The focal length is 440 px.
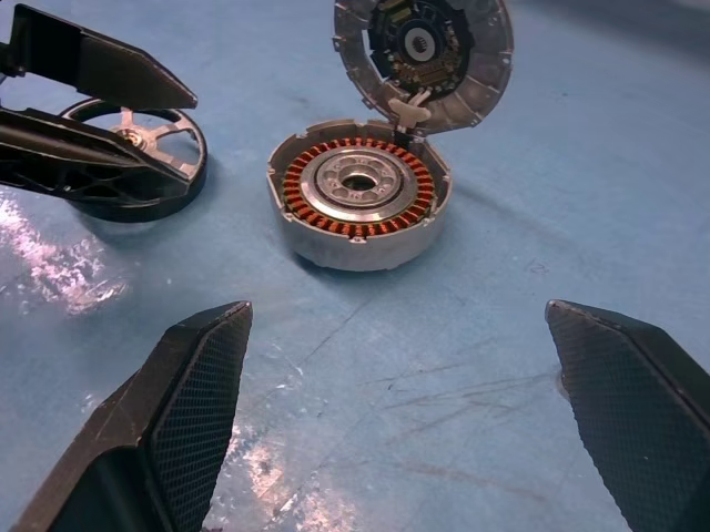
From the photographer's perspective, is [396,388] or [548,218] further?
[548,218]

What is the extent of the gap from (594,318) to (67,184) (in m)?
0.16

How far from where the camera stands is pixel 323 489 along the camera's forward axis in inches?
6.59

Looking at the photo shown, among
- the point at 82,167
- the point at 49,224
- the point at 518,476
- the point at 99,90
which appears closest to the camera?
the point at 82,167

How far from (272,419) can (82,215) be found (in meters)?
0.17

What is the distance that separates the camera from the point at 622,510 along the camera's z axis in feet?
0.24

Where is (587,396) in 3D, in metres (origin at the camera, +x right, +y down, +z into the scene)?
(0.046, 0.025, 0.085)

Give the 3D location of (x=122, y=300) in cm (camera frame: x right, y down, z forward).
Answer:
(-11.2, 1.7, 21.7)

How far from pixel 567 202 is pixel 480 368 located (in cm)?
13.0

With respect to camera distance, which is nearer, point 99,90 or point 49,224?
point 99,90

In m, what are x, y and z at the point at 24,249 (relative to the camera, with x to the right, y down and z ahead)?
(-0.175, -0.009, 0.234)

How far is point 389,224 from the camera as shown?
0.21m

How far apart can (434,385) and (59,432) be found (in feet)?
0.51

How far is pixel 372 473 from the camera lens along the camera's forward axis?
0.17 m

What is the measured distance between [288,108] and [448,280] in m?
0.18

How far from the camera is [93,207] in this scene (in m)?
0.24

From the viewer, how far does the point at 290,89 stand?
33.9cm

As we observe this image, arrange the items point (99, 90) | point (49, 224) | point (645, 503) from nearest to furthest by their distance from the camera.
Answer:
1. point (645, 503)
2. point (99, 90)
3. point (49, 224)

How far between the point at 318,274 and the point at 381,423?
0.272 ft

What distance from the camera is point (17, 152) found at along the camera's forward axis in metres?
0.14

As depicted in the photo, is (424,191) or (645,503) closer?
(645,503)

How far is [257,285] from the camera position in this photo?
0.23 meters

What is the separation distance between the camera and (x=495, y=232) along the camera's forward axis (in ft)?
0.82
